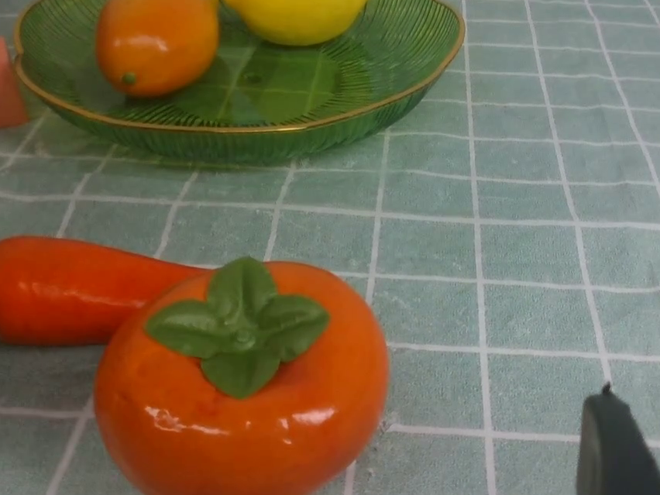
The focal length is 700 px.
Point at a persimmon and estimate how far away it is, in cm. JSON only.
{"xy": [242, 383], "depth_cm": 19.4}
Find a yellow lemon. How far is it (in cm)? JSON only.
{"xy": [297, 15], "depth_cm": 43.5}
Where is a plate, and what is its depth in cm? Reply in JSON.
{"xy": [283, 102], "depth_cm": 41.4}
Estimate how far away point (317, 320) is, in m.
0.212
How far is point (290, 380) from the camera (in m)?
0.200
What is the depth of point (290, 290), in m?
0.227
